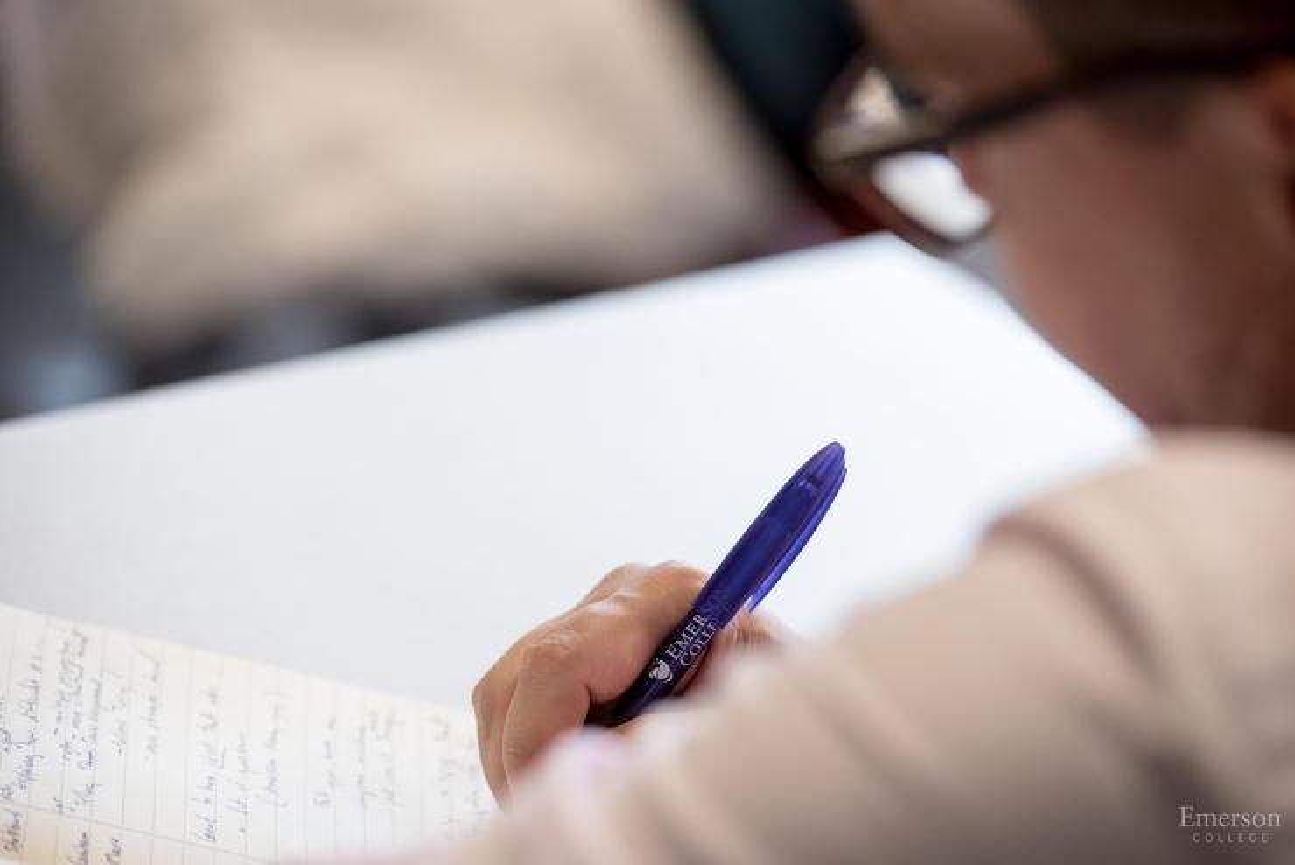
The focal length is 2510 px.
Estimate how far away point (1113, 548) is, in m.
0.438
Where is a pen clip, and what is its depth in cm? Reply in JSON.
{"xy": [798, 540], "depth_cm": 64.7}
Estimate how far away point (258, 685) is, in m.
0.673
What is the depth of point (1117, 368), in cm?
50.2
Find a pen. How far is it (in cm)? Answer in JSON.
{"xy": [739, 576], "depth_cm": 63.4}
